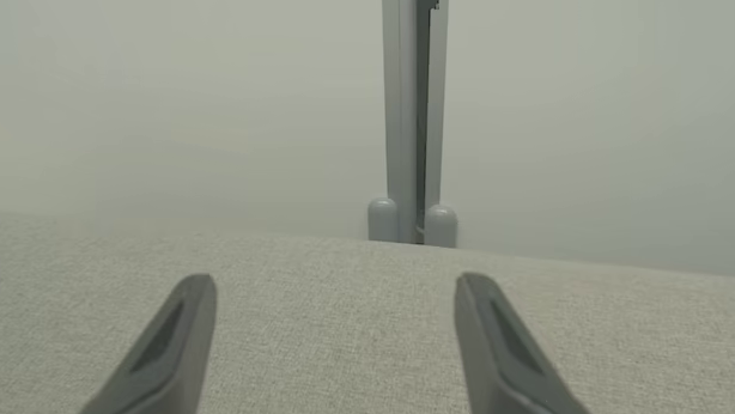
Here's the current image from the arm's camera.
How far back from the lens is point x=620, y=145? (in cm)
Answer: ~64.7 cm
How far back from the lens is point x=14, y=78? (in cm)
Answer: ~79.8 cm
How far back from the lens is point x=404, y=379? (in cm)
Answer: ~28.9 cm
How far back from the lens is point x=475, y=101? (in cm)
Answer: ~66.3 cm
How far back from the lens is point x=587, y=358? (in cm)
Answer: ~30.6 cm
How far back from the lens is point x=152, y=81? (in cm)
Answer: ~75.2 cm
